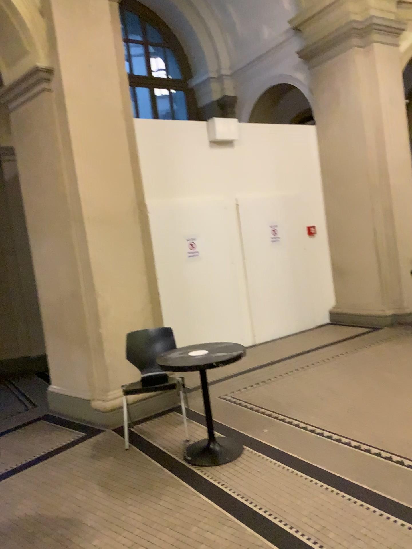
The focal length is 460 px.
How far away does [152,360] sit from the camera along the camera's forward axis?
154 inches

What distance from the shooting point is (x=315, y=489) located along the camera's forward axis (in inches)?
104

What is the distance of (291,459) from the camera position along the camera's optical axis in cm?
301

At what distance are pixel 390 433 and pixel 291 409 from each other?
0.87 metres

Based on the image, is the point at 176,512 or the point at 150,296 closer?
the point at 176,512

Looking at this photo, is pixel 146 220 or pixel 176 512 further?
pixel 146 220

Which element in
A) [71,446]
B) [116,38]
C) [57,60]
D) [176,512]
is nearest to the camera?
[176,512]

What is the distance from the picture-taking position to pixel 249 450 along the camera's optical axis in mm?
3211

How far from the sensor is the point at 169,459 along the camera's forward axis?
3254mm

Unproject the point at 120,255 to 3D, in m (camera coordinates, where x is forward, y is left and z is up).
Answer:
(4.20, 0.78, 0.12)

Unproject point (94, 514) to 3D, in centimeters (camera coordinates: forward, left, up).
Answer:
(267, 65, -144)

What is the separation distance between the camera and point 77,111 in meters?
4.03

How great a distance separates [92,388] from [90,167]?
2017 millimetres

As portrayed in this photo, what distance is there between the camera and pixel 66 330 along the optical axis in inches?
173

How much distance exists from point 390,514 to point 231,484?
92cm

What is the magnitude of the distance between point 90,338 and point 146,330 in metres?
0.52

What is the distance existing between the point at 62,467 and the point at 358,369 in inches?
118

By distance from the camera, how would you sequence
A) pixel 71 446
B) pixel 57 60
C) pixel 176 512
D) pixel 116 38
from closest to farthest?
1. pixel 176 512
2. pixel 71 446
3. pixel 57 60
4. pixel 116 38

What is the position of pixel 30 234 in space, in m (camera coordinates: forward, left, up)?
(4.54, 1.74, 0.35)

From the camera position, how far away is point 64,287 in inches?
171

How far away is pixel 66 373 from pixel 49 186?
5.93 ft

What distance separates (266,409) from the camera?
12.9 feet
